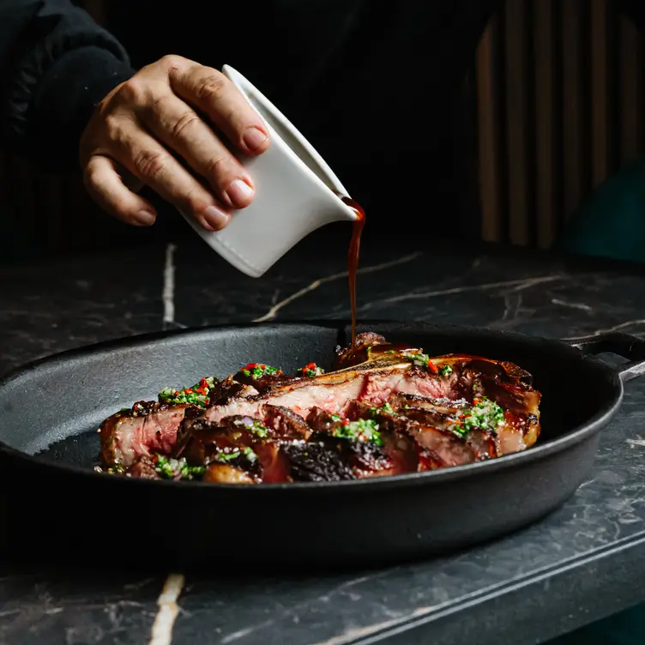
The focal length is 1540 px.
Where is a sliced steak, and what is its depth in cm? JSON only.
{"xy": [333, 418], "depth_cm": 75.0}
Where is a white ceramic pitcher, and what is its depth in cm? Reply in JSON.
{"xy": [277, 194], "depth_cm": 81.9}
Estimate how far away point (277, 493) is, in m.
0.654
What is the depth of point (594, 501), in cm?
75.6
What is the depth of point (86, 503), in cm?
68.1
